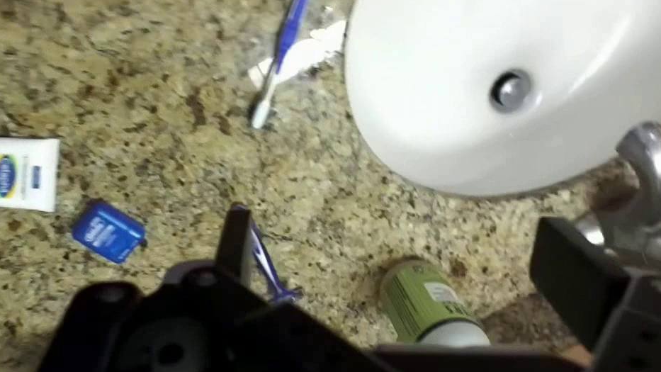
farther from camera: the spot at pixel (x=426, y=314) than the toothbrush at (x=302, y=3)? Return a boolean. true
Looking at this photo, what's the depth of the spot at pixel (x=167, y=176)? Its depth is about 45.0cm.
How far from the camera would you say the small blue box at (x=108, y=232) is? It's 44.4cm away.
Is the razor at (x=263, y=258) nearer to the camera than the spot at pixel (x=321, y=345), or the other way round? That's the spot at pixel (x=321, y=345).
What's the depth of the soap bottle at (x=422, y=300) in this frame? Looks like 48.4cm.
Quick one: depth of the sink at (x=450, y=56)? Its depth is about 47.2cm.
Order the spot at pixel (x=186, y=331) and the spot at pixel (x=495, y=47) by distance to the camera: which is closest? Pretty sure it's the spot at pixel (x=186, y=331).
